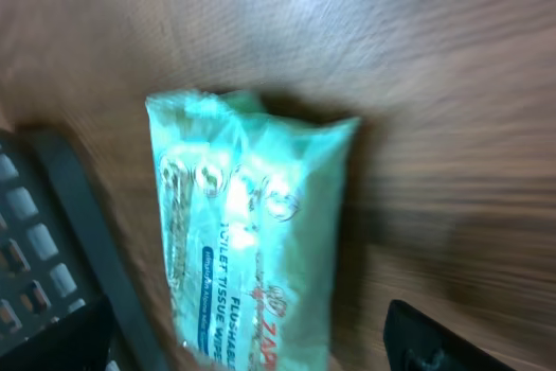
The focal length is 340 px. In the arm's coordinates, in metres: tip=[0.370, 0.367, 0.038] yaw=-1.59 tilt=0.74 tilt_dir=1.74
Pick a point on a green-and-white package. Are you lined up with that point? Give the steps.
Green-and-white package: pixel (250, 164)
Spot straight below the gripper: (299, 268)
Gap right in the image ≈ -0.020 m
Gap up in the image ≈ 0.031 m
Image right, in the arm's axes = (cos(yaw), sin(yaw)) = (cos(-1.59), sin(-1.59)) = (-0.019, -1.000)
Image up, in the arm's axes = (-sin(yaw), cos(yaw)) = (1.000, -0.019)
Move = gap right × image right + gap up × image up = -0.020 × (-0.019, -1.000) + 0.031 × (1.000, -0.019) = (0.031, 0.019) m
New position = tip + move = (0.370, 0.367) + (0.031, 0.019) = (0.401, 0.386) m
Distance to move = √(0.031² + 0.019²) = 0.036 m
Lined up (within 0.02 m)? 0.036 ≥ 0.02, so no
